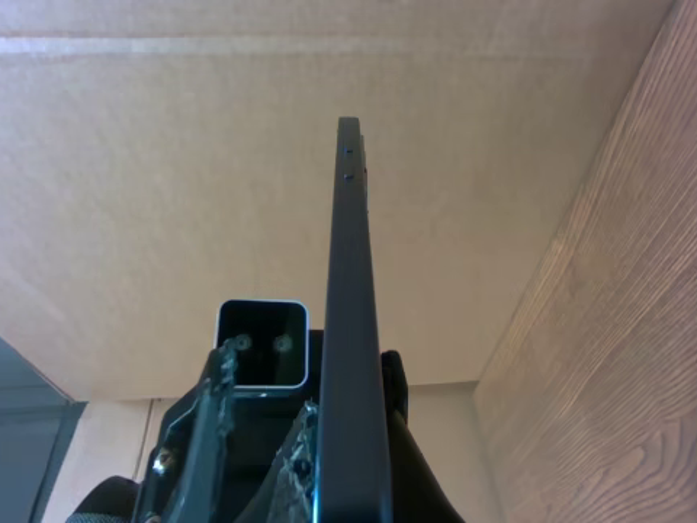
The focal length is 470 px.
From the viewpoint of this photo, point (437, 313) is 71 cm away.
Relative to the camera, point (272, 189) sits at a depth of 50 cm.
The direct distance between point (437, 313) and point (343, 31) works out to 45 cm.
